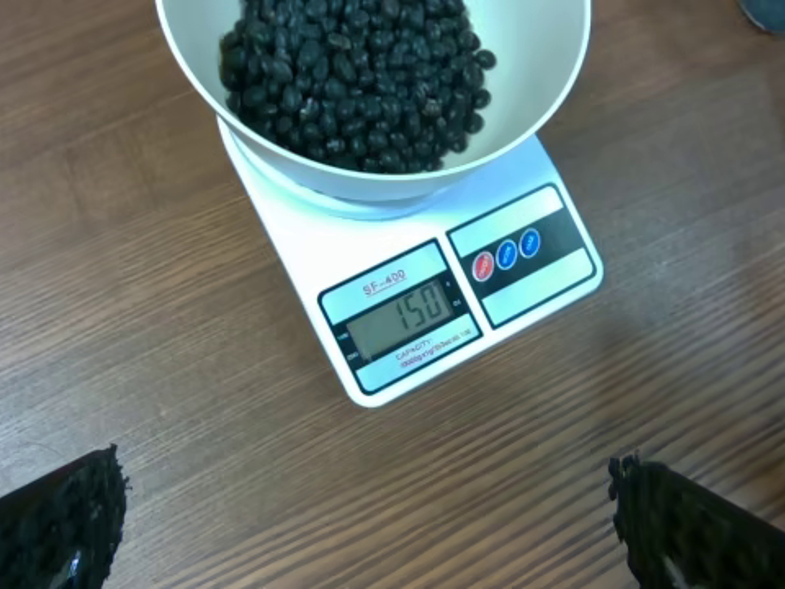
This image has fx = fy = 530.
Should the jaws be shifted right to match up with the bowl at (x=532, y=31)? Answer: yep
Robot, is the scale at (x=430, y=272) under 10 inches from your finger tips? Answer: yep
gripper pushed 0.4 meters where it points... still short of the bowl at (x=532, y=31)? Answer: nope
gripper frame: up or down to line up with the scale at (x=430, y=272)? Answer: down
